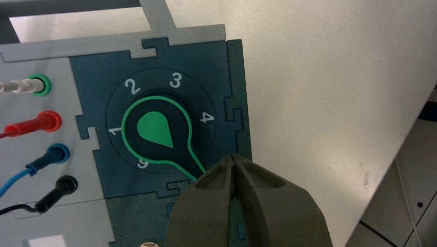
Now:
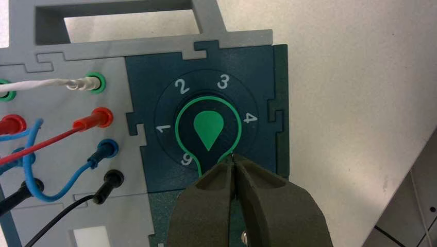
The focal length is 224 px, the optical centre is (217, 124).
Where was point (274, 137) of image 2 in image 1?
[234, 137]
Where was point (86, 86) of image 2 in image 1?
[21, 88]
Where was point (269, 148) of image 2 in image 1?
[229, 148]
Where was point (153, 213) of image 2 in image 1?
[112, 219]
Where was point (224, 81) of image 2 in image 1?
[177, 80]
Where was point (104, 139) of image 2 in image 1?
[53, 144]
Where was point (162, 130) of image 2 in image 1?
[114, 133]
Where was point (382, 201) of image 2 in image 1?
[364, 198]
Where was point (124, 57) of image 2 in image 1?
[69, 57]
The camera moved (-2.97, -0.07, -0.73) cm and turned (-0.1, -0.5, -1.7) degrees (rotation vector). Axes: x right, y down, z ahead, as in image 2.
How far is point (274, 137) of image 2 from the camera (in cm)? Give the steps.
In image 1: (234, 137)
Lens distortion: small
With the camera's turn undone = (234, 137) rotated by (0.1, 0.5, 1.7) degrees = (236, 137)
Shift in x = 236 - 274 = -38 px
Pixels from centre = 236 - 217 = 19 px
Depth = (focal length * move right - pixels from centre * move ahead) / shift = (224 * (-2.97) - 19 * (-0.73)) / (-38) = (-665.28 - (-13.87)) / (-38) = -651.41 / (-38) = 17.1 cm
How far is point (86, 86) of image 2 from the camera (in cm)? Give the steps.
In image 1: (21, 88)
Lens distortion: small
With the camera's turn undone = (21, 88) rotated by (0.1, 0.5, 1.7) degrees = (26, 82)
Shift in x = 26 - 86 = -60 px
Pixels from centre = 26 - 217 = -191 px
Depth = (focal length * move right - pixels from centre * move ahead) / shift = (224 * (-2.97) - (-191) * (-0.73)) / (-60) = (-665.28 - 139.43) / (-60) = -804.71 / (-60) = 13.4 cm
